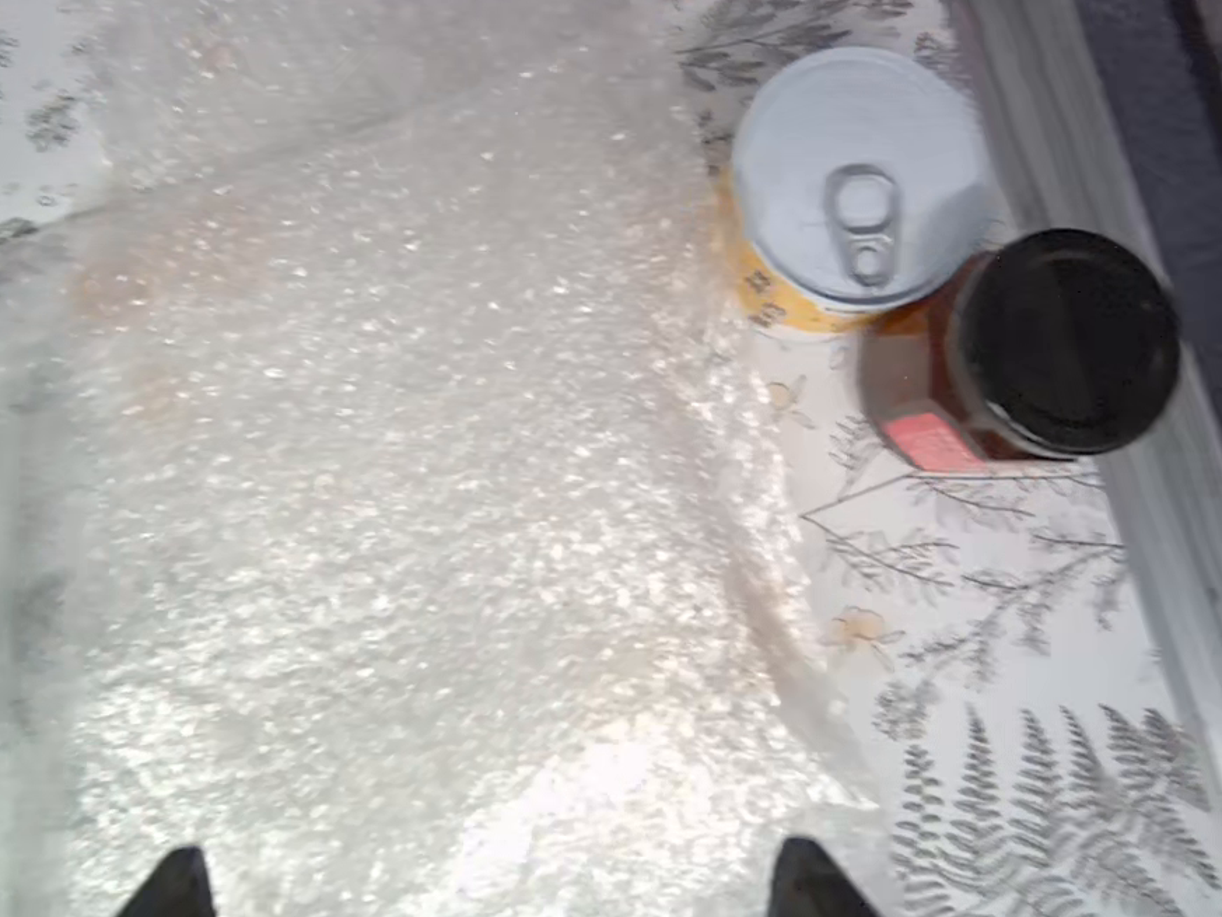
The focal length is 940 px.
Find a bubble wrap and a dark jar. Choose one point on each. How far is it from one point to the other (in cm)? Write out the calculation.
Bubble wrap: at (434, 601), depth ≈ 30.0 cm
Dark jar: at (1022, 367), depth ≈ 24.6 cm
Difference across the image ≈ 17.1 cm
Depth difference = 30.0 - 24.6 = 5.4 cm
Straight-line distance = sqrt(difference across the image^2 + depth difference^2) = sqrt(17.1^2 + 5.4^2) = 17.9 cm
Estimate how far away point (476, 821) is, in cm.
29.2
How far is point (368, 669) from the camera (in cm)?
30.1
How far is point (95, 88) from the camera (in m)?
0.35
